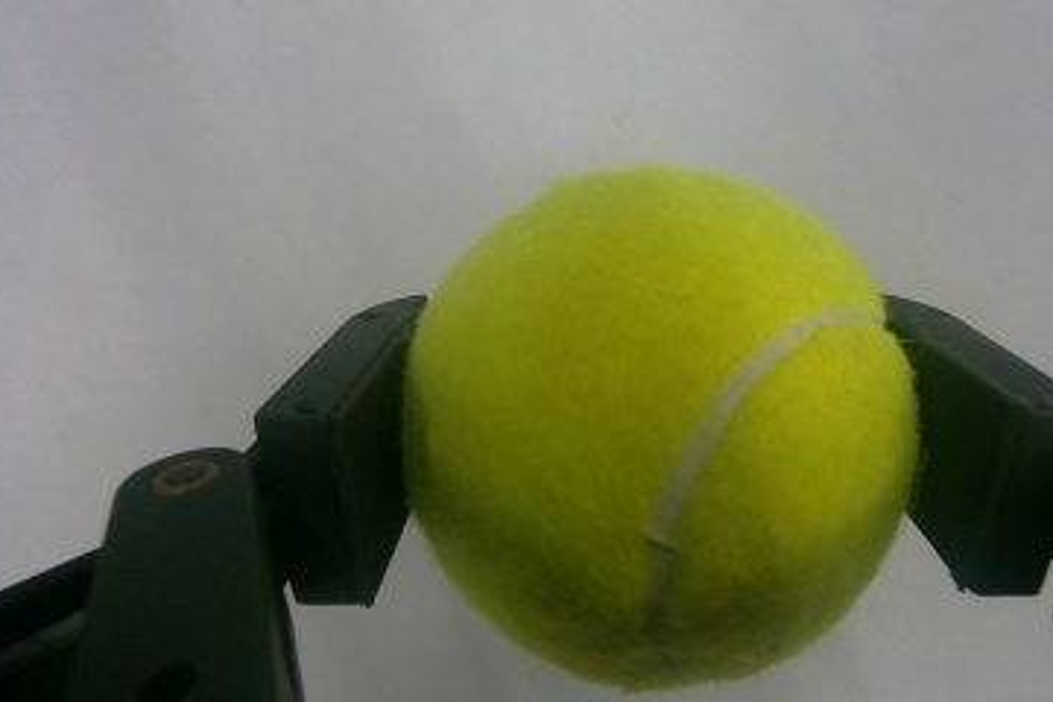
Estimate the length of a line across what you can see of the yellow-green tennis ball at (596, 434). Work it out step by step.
Physical size: about 6.3 cm
Opposite edges: (407, 458), (914, 394)
Size in pixels = sqrt((914 - 407)^2 + (458 - 394)^2) = 511 px
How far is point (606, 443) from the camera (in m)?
0.064
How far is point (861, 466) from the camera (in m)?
0.070
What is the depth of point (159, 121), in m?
0.160
